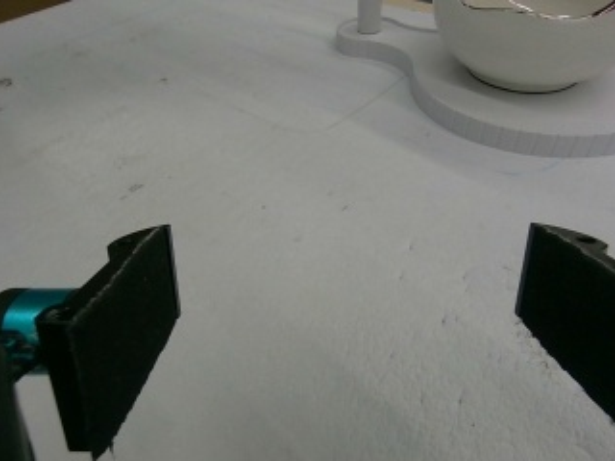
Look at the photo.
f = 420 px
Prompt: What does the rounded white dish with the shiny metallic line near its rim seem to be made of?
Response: It seems to be made of glazed ceramic.

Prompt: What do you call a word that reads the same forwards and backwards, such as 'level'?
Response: A palindrome

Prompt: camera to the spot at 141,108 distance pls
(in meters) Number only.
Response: 0.320

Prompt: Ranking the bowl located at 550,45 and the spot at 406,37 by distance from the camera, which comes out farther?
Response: spot at 406,37

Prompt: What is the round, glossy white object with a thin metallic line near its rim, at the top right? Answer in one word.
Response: Bowl

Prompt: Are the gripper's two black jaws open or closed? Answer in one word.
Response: Open

